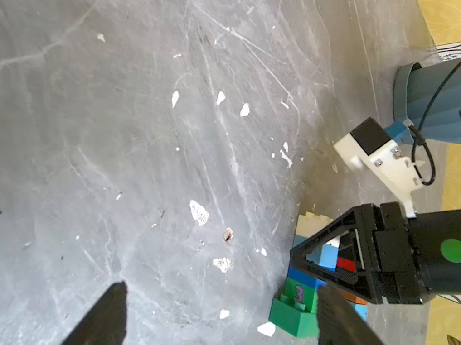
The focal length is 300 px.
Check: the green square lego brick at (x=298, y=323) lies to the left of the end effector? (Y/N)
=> N.
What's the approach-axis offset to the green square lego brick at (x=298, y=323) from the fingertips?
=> 10.2cm.
